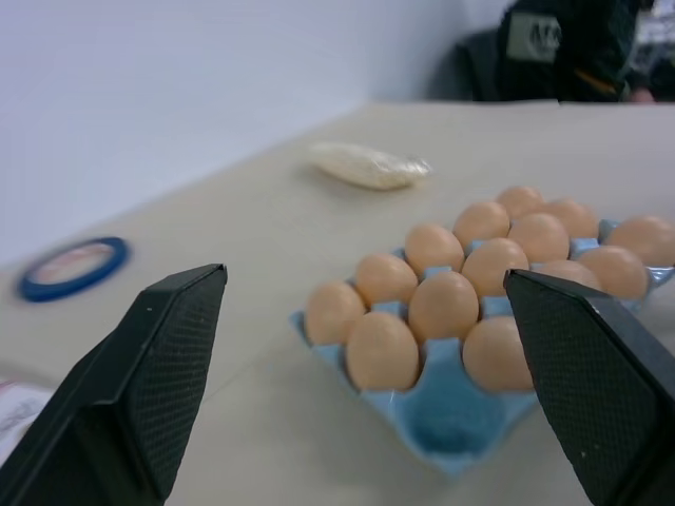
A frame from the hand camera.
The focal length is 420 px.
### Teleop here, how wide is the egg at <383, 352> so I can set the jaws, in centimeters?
about 3.8 cm

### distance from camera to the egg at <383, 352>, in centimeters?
about 21.7 cm

